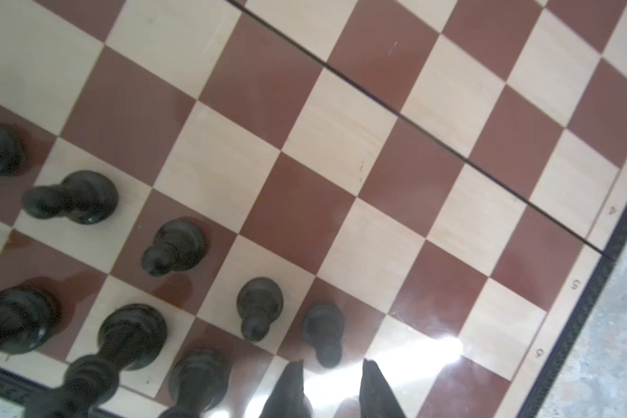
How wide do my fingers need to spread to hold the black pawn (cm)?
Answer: 1.4 centimeters
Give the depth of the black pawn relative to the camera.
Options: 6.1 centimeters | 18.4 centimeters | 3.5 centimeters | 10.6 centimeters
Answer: 10.6 centimeters
